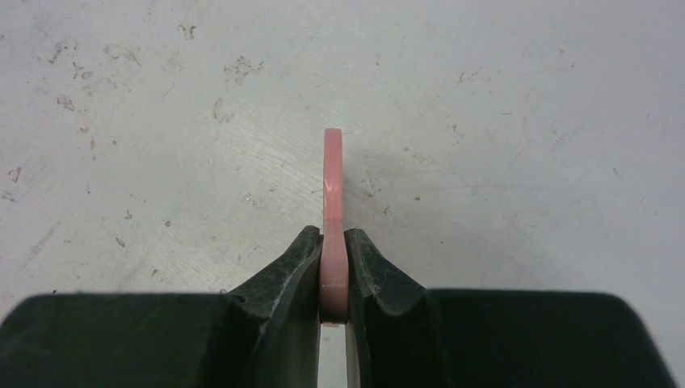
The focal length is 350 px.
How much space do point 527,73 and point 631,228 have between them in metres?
0.162

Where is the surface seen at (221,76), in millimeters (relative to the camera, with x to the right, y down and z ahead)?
(-112, -111, 330)

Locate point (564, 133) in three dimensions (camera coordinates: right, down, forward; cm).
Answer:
(20.2, -5.4, 31.3)

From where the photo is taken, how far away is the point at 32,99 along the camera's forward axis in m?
0.331

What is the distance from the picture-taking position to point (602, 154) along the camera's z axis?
30.9cm

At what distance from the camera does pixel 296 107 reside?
0.323 m

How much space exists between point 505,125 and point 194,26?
31.0 centimetres

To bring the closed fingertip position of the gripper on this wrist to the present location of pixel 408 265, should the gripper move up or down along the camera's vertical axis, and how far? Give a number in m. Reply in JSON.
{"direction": "down", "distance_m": 0.043}

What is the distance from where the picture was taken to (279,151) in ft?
1.039

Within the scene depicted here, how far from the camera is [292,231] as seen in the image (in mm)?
304

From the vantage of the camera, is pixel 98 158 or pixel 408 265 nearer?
pixel 408 265

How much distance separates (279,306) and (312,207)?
0.241 meters

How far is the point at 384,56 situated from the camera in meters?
0.330

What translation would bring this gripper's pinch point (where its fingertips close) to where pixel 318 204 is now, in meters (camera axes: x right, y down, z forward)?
(-0.016, -0.009, 0.158)

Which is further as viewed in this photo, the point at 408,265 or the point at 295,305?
the point at 408,265

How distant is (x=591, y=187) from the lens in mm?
305

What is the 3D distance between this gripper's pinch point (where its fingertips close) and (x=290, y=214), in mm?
163

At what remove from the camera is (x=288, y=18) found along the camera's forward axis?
1.111 feet

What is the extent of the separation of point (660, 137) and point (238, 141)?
380mm

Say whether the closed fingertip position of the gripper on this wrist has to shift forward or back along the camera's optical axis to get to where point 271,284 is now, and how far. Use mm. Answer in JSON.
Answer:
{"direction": "back", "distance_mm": 65}

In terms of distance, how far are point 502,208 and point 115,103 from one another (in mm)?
367

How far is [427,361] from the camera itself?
0.034 m

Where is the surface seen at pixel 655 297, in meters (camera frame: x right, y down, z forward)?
(0.263, 0.086, 0.288)

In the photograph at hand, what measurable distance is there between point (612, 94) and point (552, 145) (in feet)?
0.252
